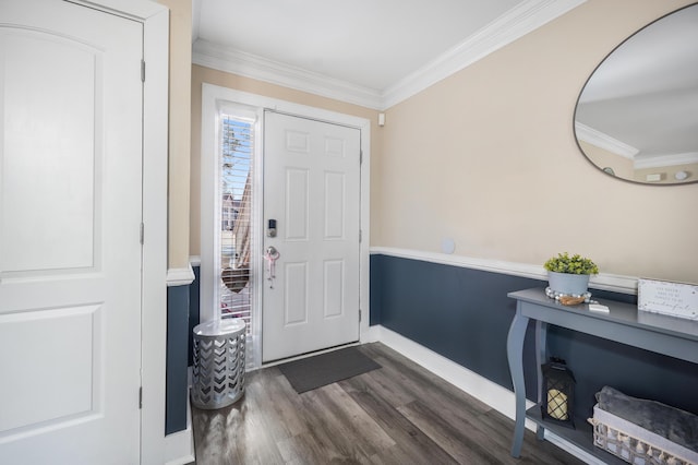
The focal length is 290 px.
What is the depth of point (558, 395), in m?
1.485
